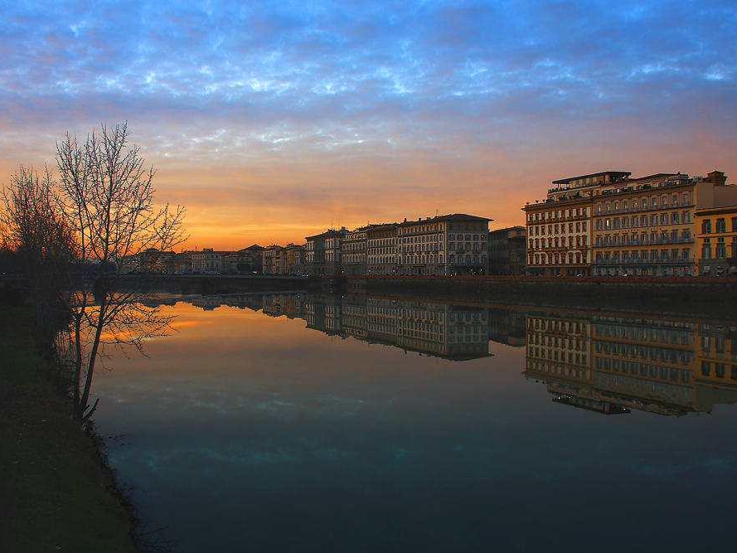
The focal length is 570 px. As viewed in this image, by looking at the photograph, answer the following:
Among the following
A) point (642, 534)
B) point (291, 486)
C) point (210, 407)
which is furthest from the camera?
point (210, 407)

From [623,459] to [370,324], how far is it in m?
42.3

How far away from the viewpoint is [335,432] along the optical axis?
703 inches

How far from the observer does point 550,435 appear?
17462 millimetres

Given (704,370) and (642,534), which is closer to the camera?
(642,534)

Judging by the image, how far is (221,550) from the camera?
10.9 m

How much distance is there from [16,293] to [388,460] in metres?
57.5

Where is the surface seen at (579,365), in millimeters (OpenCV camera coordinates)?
(11211, 4731, 30283)

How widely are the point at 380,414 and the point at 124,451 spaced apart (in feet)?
27.0

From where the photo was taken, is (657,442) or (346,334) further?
(346,334)

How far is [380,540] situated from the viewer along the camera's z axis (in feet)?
36.9

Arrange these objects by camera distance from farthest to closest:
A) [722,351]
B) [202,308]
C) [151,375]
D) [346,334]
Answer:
[202,308] > [346,334] > [722,351] > [151,375]

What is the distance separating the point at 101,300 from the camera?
55.5ft

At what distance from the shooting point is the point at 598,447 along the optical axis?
16.4 metres

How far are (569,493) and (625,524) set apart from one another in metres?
1.59

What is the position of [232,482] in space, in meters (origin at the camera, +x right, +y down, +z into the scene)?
(-3.30, 5.00, 13.95)

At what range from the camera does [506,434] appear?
1753cm

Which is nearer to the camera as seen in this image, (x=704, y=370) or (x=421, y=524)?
(x=421, y=524)

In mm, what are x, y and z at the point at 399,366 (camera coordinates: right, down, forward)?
(1649, 4812, 30664)

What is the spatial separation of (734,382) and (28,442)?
2707cm

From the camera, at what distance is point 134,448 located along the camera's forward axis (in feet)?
53.8

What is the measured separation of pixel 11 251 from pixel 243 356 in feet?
95.7

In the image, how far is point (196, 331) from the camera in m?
48.1
